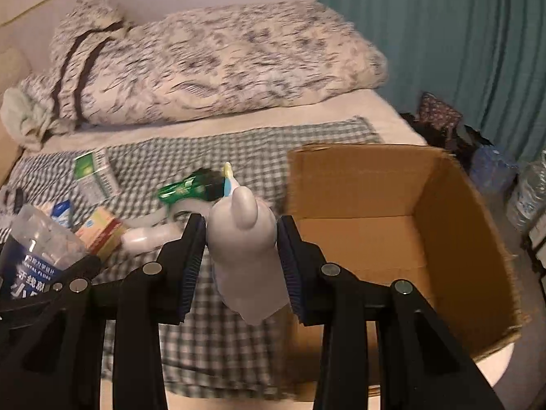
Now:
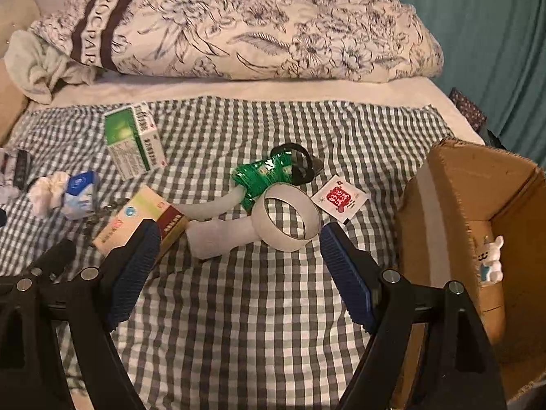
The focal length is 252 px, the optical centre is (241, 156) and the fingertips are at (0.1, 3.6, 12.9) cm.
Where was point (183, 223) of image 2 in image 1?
[121, 230]
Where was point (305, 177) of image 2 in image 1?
[218, 194]
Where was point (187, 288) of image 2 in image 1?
[121, 273]
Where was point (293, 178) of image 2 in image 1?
[207, 195]
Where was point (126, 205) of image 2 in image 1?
[87, 220]
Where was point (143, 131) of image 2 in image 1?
[99, 169]
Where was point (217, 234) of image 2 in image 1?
[143, 237]
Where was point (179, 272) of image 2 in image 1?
[120, 264]
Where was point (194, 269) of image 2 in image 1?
[129, 261]
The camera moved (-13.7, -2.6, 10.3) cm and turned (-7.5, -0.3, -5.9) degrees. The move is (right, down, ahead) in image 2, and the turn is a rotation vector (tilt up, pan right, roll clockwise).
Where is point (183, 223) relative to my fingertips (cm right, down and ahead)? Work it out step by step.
In image 1: (121, 230)
Lens distortion: too large to triangulate
Depth ≈ 28.1 cm
Right of the camera ≈ -6.8 cm
Down from the camera ≈ 7.8 cm
Offset = (right, down, depth) - fingertips = (-6.8, 7.8, 28.1) - (0.1, 3.6, 12.9) = (-6.9, 4.2, 15.2) cm
Between the fingers? no
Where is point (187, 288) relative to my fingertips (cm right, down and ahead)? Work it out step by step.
In image 1: (121, 273)
Lens distortion: too large to triangulate
Depth ≈ 24.3 cm
Right of the camera ≈ -5.9 cm
Down from the camera ≈ 14.4 cm
Offset = (right, down, depth) - fingertips = (-5.9, 14.4, 24.3) - (0.1, 3.6, 12.9) = (-6.0, 10.8, 11.4) cm
Between the fingers? no
